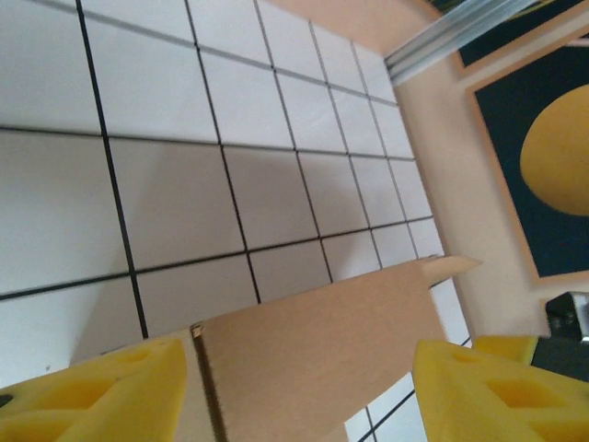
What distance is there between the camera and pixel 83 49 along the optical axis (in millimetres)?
264

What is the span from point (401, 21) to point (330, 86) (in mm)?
181

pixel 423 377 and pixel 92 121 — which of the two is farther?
pixel 92 121

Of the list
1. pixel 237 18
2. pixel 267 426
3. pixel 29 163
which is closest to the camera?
pixel 267 426

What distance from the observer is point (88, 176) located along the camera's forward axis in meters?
0.243

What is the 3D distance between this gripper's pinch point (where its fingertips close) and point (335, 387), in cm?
5.5

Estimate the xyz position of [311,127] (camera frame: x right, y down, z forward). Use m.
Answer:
(0.022, -0.114, 0.434)

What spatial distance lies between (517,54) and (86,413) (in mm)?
670

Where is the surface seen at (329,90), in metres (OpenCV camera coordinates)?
(0.048, -0.177, 0.486)

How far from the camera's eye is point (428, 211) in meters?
0.596

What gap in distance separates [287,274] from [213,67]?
211mm

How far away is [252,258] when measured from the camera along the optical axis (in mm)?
320

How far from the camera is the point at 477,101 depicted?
0.581m

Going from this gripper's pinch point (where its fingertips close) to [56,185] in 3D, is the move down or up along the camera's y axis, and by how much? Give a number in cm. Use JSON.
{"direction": "up", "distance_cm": 5.8}

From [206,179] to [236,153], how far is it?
0.047 metres

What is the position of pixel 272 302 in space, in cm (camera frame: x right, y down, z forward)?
(-0.7, 2.9, 13.4)

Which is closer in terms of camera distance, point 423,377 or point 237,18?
point 423,377

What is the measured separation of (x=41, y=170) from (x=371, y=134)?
1.379 feet

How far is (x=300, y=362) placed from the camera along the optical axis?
0.132 meters

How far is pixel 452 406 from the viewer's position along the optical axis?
0.073 m

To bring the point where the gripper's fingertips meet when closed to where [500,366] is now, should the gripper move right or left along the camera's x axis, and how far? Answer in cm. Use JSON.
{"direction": "right", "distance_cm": 4.1}

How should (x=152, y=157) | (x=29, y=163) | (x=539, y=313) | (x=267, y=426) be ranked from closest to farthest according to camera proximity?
(x=267, y=426) < (x=29, y=163) < (x=152, y=157) < (x=539, y=313)

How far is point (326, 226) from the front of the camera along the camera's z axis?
40.3cm

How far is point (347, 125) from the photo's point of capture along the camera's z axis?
493 millimetres

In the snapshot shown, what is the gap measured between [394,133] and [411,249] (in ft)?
0.631

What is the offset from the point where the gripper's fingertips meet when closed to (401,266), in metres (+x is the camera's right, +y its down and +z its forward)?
(0.058, -0.011, 0.103)

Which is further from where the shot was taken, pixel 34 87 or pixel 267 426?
pixel 34 87
